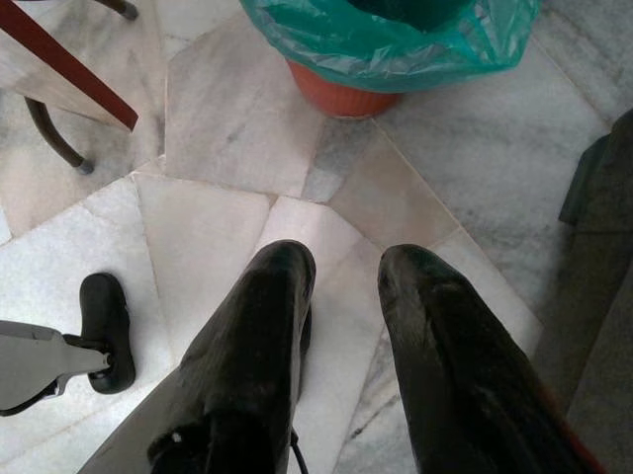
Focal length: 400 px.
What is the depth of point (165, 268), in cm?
63.8
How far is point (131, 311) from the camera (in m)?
0.638
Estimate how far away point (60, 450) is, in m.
0.625
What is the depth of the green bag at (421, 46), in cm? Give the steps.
Actual size ≈ 23.3 cm
Opposite edges: (273, 46), (524, 46)
Size in the image = 524 − 273 = 251 px
Depth = focal length × actual size / size in the image = 400 × 23.3 / 251 = 37.1 cm
